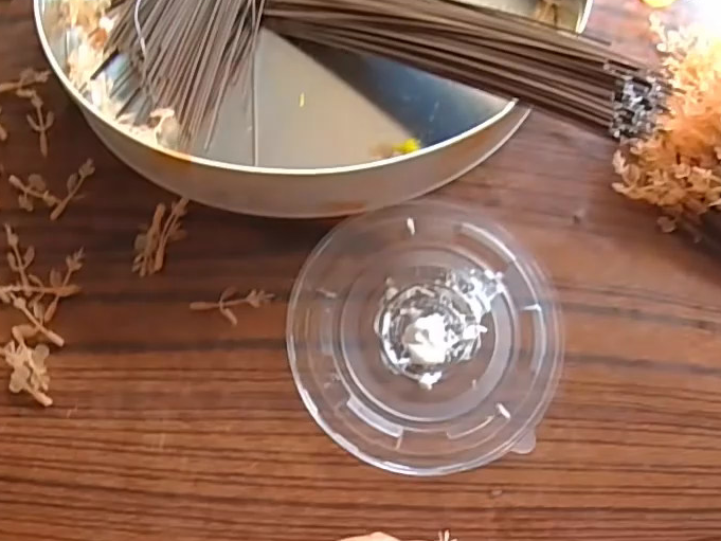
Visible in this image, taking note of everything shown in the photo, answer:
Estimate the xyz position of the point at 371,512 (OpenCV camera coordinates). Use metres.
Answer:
(0.005, 0.121, 0.308)

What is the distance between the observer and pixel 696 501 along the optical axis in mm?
321

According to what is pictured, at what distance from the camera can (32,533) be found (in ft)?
0.961

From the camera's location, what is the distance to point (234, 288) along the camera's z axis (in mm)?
323

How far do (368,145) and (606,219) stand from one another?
0.139 m

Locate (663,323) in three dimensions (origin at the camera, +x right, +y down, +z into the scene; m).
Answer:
(0.173, 0.025, 0.342)

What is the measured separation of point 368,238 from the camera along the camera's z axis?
33.6 cm

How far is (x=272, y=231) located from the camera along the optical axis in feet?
1.081

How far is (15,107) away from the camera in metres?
0.337

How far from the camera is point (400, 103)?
0.360 m

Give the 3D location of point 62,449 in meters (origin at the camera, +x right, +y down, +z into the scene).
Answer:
(-0.157, 0.086, 0.303)

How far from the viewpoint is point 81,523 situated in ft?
0.974

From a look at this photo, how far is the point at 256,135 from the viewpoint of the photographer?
0.343 m
